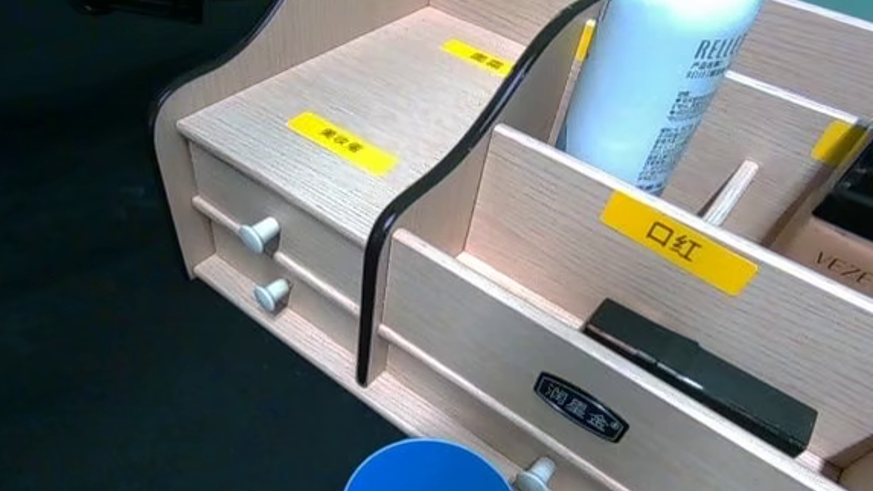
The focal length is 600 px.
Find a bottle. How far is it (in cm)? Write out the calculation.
Pixel: (675, 25)
Edges: (597, 27), (718, 86)
Apparent span = sqrt((718 - 597)^2 + (86 - 27)^2) = 135 px
Real span ≈ 4.2 cm
Distance from the camera = focal length * real span / apparent span = 600 * 4.2 / 135 = 18.7 cm
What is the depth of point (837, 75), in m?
0.23
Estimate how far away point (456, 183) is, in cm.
21.5
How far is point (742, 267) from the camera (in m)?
0.18
